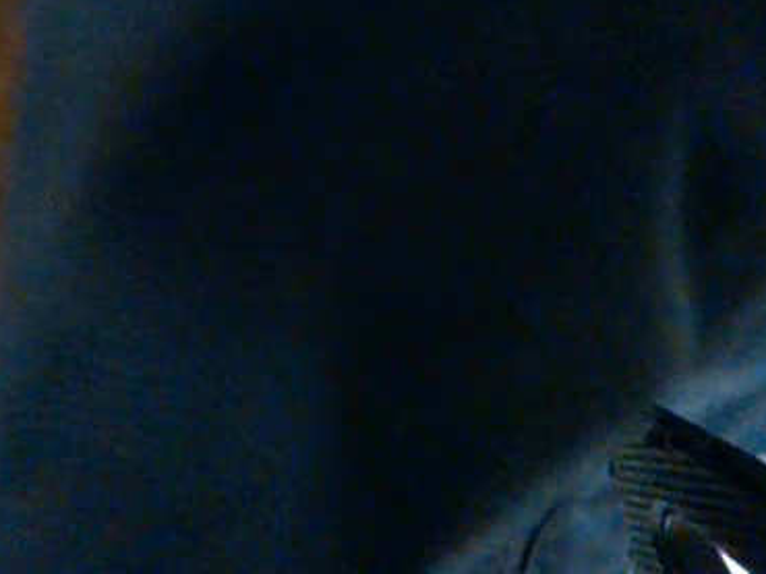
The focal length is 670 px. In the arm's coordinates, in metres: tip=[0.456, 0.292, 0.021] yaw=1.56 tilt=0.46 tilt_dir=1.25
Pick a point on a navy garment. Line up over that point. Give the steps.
Navy garment: at (483, 166)
Where the gripper would land: (211, 301)
Error right in the picture ≈ 0.055 m
Error up in the picture ≈ 0.016 m
Picture right, in the arm's axes = (cos(yaw), sin(yaw)) = (cos(1.56), sin(1.56)) = (0.011, 1.000)
Picture up, in the arm's axes = (-sin(yaw), cos(yaw)) = (-1.000, 0.011)
Move = error right × picture right + error up × picture up = 0.055 × (0.011, 1.000) + 0.016 × (-1.000, 0.011) = (-0.015, 0.055) m
Target = tip + move = (0.456, 0.292) + (-0.015, 0.055) = (0.441, 0.347) m
Length of the move = √((-0.015)² + 0.055²) = 0.057 m
Lined up to begin with (within 0.02 m)? 0.057 ≥ 0.02, so no
